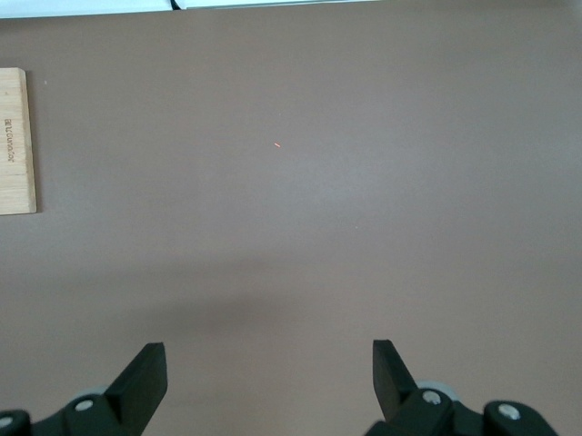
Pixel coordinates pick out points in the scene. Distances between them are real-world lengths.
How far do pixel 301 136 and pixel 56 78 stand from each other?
42.3 centimetres

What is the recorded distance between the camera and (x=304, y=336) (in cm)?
60.6

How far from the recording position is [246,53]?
0.593 metres

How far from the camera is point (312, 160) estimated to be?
600 millimetres

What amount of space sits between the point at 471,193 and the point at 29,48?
2.585 ft

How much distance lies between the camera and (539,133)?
1.993 ft

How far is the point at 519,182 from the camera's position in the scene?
609mm

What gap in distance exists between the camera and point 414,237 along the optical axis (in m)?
0.607

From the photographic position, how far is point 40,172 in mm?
589

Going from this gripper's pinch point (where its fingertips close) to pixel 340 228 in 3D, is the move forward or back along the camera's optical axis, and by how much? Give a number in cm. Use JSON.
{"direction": "forward", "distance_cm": 44.0}

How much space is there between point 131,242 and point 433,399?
1.921 feet

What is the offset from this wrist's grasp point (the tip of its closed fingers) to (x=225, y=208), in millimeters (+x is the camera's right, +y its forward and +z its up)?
(-103, 434, 78)

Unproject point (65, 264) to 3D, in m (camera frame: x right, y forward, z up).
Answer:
(-0.387, 0.593, -0.077)

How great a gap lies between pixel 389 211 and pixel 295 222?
0.537ft

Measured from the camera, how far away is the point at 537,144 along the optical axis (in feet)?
1.994

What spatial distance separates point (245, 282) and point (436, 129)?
422 mm

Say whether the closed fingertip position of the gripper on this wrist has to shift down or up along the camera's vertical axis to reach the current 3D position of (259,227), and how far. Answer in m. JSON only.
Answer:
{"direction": "up", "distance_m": 0.046}

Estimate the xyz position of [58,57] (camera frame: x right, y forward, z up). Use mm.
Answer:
(-394, 585, 272)

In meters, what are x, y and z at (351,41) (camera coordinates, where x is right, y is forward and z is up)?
(0.099, 0.596, 0.304)

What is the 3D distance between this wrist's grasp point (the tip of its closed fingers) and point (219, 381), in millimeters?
507

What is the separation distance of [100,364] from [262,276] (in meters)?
0.317

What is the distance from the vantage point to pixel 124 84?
0.589m
